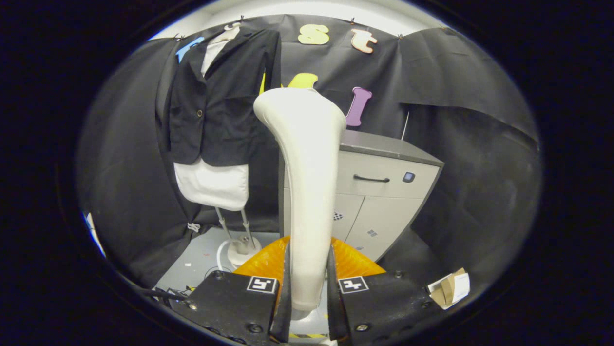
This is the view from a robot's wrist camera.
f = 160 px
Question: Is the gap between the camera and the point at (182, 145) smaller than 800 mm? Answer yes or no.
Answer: Yes

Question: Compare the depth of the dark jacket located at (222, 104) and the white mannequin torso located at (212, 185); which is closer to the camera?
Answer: It's the dark jacket.

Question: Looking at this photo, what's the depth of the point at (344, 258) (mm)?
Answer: Roughly 97 mm from the viewpoint.

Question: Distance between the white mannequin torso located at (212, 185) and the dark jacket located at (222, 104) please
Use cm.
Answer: I get 30 cm.

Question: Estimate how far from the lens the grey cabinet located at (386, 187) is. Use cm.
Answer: About 45 cm.

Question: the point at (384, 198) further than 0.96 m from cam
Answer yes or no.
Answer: No

